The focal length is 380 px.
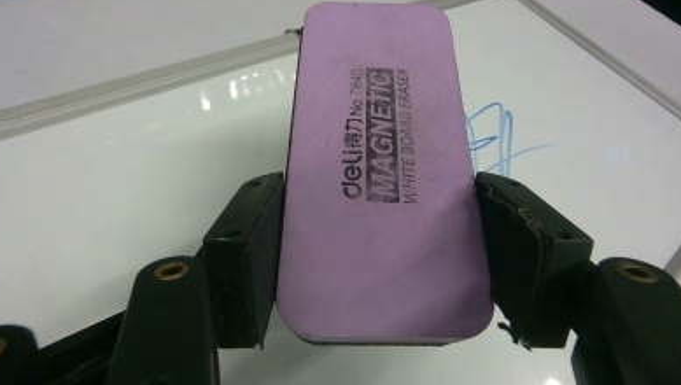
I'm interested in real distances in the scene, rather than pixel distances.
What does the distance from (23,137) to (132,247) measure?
3.08 inches

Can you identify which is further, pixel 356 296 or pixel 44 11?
pixel 44 11

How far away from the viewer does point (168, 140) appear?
0.620ft

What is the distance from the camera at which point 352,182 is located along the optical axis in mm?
92

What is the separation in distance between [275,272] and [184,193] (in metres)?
0.11

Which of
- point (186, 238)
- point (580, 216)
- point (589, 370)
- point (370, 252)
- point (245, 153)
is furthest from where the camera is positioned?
point (580, 216)

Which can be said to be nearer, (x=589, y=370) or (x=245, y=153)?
(x=589, y=370)

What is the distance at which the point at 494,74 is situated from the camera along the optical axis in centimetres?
27.6

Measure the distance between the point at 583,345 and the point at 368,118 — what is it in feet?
0.22

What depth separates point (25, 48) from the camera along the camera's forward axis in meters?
0.22

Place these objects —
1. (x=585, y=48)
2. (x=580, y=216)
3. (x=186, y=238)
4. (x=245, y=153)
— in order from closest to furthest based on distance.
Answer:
(x=186, y=238), (x=245, y=153), (x=580, y=216), (x=585, y=48)

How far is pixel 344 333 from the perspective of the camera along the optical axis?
0.08 meters

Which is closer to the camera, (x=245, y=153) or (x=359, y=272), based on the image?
(x=359, y=272)

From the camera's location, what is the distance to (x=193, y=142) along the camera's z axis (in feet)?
0.63

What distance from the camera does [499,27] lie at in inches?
12.43

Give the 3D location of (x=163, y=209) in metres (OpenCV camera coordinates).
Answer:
(-0.079, 0.007, 0.169)

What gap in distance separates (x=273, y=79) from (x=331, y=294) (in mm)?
175

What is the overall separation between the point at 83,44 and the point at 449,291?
0.25m

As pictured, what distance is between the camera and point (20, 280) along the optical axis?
0.467 feet

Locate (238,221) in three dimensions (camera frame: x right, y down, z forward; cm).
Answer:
(-2.0, 0.6, 7.6)

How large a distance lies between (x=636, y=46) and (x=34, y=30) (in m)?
0.49

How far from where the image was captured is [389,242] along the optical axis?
3.41 inches

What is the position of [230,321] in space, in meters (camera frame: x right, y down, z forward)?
(-0.022, 0.025, 0.074)
